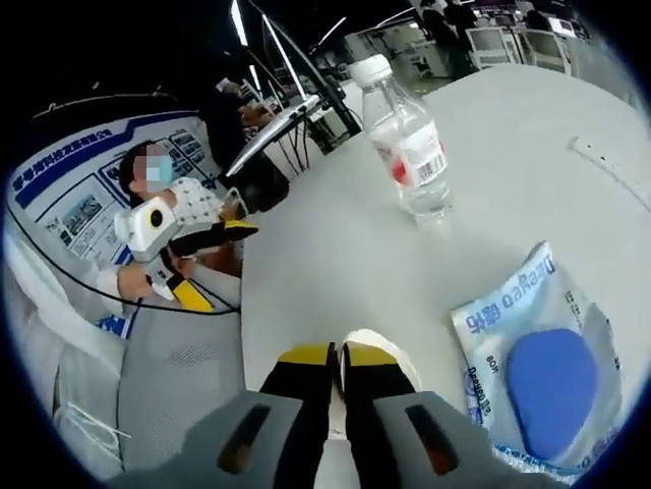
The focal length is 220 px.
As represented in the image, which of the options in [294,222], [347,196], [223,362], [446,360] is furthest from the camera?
[294,222]

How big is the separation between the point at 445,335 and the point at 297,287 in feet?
0.62

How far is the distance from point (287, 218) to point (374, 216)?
0.661 ft

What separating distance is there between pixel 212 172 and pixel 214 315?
367.8 centimetres

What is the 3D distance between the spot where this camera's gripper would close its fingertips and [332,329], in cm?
8.7

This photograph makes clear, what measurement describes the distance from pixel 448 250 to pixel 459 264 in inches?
0.79

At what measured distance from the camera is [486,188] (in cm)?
19.7

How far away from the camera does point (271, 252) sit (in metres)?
0.37

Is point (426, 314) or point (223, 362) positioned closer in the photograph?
point (426, 314)

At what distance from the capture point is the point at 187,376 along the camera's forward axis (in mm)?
200

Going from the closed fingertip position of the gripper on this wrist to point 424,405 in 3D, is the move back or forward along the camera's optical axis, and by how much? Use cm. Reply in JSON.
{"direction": "back", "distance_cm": 7.7}

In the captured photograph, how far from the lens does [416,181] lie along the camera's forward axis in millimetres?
168

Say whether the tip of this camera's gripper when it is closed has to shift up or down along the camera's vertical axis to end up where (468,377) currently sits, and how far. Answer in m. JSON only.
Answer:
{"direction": "down", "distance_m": 0.037}

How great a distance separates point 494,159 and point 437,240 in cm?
15.8

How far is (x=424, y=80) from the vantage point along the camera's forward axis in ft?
8.92

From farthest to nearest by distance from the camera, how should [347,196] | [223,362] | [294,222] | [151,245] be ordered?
[294,222]
[347,196]
[223,362]
[151,245]

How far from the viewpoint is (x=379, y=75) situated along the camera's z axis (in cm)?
11.6

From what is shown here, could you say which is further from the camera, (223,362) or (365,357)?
(223,362)

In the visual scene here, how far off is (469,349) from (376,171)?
301 millimetres

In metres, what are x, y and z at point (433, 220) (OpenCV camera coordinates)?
(0.108, -0.029, 0.214)

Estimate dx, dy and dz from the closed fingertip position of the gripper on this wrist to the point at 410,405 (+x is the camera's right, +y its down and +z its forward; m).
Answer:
(0.013, -0.004, -0.075)

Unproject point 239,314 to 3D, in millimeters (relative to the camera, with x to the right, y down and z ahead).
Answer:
(-162, 114, 328)

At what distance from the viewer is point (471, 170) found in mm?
225

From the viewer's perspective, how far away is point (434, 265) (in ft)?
0.61

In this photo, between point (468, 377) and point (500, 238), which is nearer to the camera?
point (468, 377)

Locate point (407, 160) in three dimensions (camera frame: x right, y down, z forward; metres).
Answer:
(0.059, -0.070, 0.155)

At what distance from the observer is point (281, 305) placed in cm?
27.2
